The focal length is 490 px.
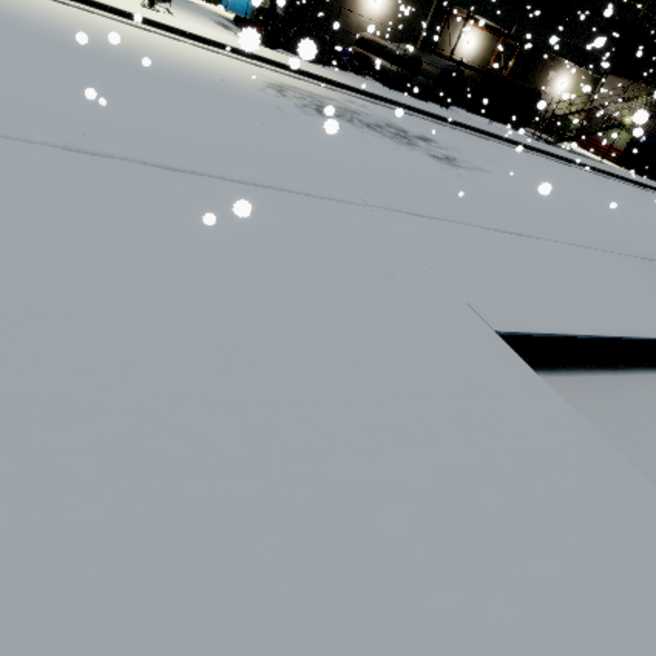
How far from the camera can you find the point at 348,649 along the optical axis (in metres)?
1.70

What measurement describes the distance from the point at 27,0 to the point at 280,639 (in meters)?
14.3

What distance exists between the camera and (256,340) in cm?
298

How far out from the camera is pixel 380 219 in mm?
5669

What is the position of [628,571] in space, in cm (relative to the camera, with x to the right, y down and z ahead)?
(148, 119, 244)

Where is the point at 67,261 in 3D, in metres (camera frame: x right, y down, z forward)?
(-1.57, -0.40, 2.98)

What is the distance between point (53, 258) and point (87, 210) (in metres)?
0.75

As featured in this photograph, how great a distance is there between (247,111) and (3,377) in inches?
329

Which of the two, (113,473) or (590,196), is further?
(590,196)

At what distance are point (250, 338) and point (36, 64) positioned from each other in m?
6.91

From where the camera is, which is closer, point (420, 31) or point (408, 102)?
point (408, 102)

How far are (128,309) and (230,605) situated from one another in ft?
5.61

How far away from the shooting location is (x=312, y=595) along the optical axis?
1.81 metres

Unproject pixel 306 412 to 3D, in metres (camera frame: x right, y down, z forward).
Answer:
(-0.11, 0.44, 2.60)

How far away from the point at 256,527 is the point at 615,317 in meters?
5.22

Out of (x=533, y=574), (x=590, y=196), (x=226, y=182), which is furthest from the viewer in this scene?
(x=590, y=196)

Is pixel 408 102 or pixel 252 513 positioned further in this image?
pixel 408 102

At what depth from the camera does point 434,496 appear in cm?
241

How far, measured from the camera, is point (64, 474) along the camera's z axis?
186cm

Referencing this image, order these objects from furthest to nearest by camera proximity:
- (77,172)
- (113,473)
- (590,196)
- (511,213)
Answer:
(590,196)
(511,213)
(77,172)
(113,473)

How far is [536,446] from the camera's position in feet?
9.96

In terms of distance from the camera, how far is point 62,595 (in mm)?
1545

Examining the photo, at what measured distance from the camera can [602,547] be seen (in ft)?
8.23
